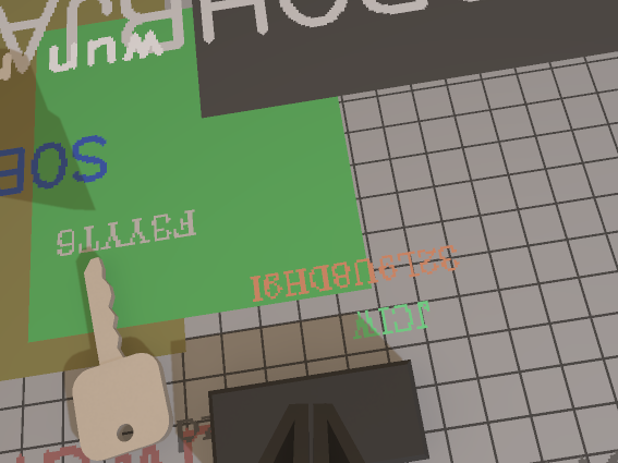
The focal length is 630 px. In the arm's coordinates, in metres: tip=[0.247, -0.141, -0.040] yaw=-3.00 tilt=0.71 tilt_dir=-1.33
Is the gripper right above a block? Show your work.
Block: pixel (355, 396)
Where the gripper would land, going straight down: (328, 448)
Error right in the picture ≈ 0.007 m
Error up in the picture ≈ 0.010 m
Picture right, in the arm's axes = (cos(yaw), sin(yaw)) = (cos(-3.00), sin(-3.00)) = (-0.990, -0.141)
Picture up, in the arm's axes = (-sin(yaw), cos(yaw)) = (0.141, -0.990)
Move = error right · picture right + error up · picture up = 0.007 · (-0.990, -0.141) + 0.010 · (0.141, -0.990) = (-0.006, -0.011) m
Goal = tip + move = (0.247, -0.141) + (-0.006, -0.011) = (0.241, -0.152) m
Distance to move = √((-0.006)² + (-0.011)²) = 0.013 m
Lined up (within 0.02 m)? 0.013 < 0.02, so yes
